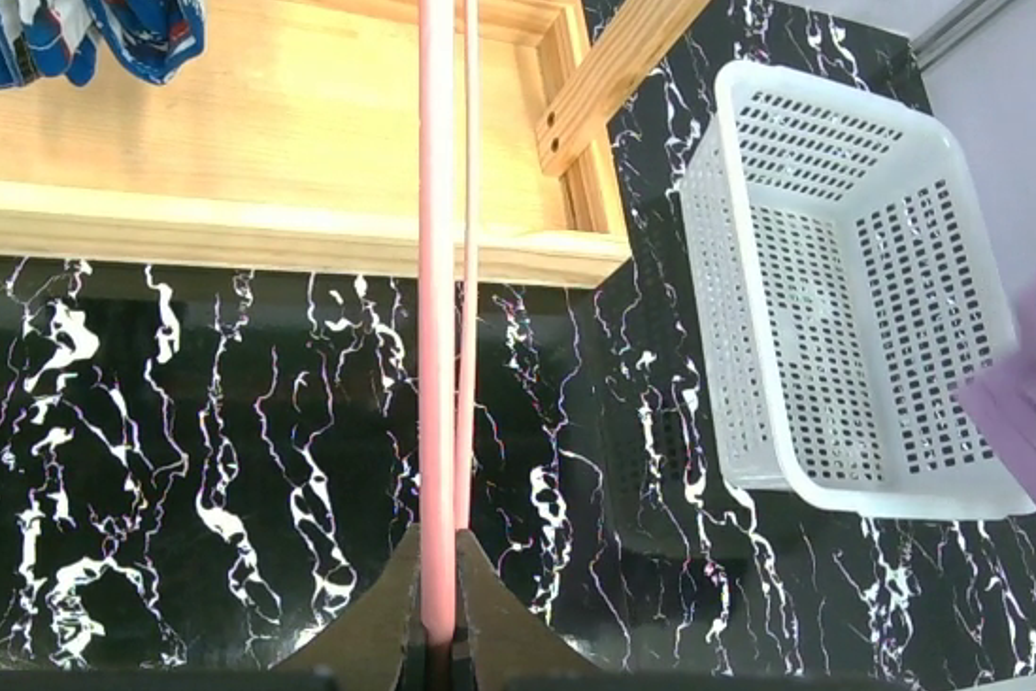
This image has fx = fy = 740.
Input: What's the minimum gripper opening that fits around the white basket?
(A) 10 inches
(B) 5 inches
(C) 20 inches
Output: (A) 10 inches
